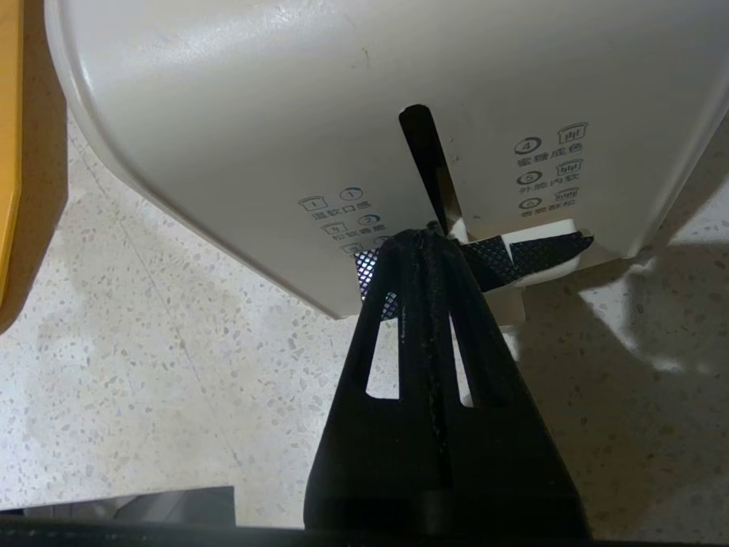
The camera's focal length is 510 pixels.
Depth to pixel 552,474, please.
7.0 cm

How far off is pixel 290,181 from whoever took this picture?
10.4 cm

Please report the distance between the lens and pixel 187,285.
26.5 cm

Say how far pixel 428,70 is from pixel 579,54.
2.4 cm

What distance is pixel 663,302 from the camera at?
20.3 cm

